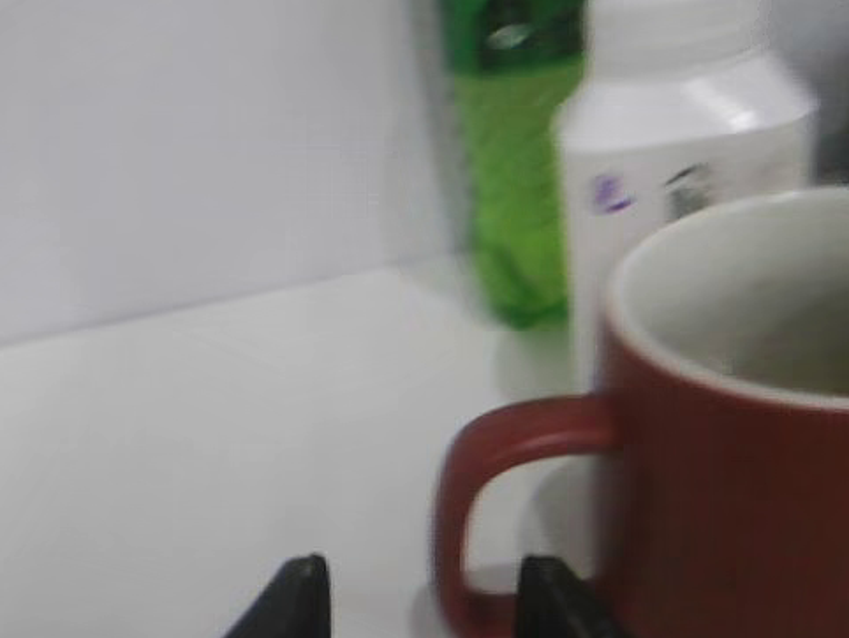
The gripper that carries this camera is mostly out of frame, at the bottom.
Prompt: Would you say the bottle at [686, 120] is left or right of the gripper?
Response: right

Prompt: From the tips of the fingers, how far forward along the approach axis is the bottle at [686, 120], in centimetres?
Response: 10.4 cm

